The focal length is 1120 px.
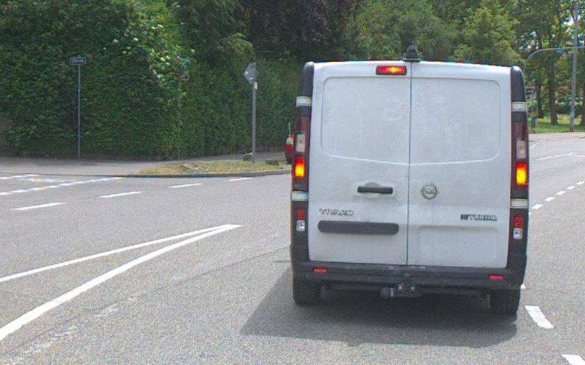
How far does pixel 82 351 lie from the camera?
7.20 m

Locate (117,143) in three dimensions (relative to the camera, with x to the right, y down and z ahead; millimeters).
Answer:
(-5111, -1078, 32642)

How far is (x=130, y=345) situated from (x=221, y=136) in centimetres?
2941

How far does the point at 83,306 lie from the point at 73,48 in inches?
954

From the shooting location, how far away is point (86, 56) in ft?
105

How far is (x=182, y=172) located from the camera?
28261 millimetres

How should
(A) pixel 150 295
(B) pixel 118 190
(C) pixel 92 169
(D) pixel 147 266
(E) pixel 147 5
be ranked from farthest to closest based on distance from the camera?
1. (E) pixel 147 5
2. (C) pixel 92 169
3. (B) pixel 118 190
4. (D) pixel 147 266
5. (A) pixel 150 295

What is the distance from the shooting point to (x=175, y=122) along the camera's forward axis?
1331 inches

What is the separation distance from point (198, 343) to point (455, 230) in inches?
81.5

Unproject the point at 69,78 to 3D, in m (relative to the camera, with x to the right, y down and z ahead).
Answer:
(-6.35, -2.84, 31.91)

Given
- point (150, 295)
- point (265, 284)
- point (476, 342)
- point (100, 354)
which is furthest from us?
point (265, 284)

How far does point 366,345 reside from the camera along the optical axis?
25.3 ft

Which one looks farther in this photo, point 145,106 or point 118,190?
point 145,106

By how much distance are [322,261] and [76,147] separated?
2483 centimetres

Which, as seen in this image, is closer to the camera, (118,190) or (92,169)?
(118,190)

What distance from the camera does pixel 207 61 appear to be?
1426 inches

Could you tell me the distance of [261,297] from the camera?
9.52 m

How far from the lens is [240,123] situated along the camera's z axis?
125ft

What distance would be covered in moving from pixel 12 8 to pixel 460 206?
2524cm

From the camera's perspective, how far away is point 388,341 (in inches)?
309

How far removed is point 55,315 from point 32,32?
24.8m

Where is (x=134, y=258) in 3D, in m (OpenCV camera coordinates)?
(-1.63, 0.75, 11.59)

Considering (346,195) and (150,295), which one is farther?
(150,295)
